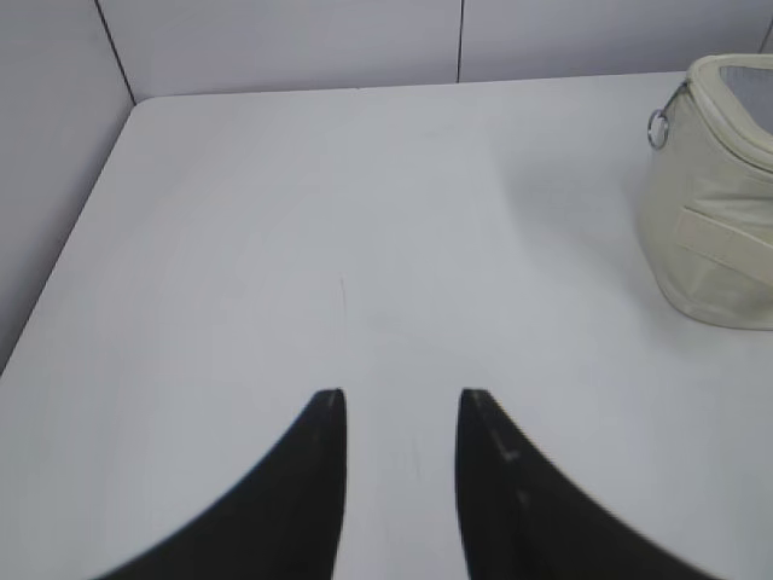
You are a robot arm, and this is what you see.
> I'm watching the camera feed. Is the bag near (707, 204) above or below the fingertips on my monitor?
Above.
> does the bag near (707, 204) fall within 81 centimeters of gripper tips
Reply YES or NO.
YES.
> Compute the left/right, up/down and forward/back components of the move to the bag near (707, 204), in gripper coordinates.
21.1 centimeters right; 2.8 centimeters down; 29.5 centimeters forward.
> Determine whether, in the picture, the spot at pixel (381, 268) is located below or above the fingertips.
Above.
